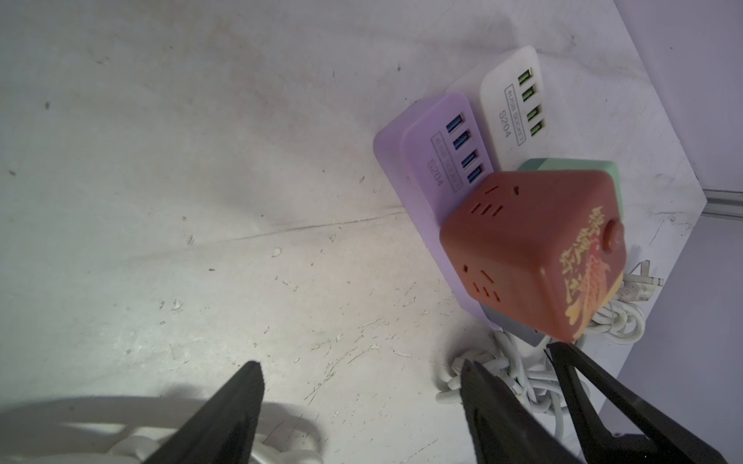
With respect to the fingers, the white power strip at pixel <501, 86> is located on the right.
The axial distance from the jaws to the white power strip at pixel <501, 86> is 11.2 cm.
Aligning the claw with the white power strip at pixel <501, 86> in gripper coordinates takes 8.1 cm to the right and 8.9 cm up.
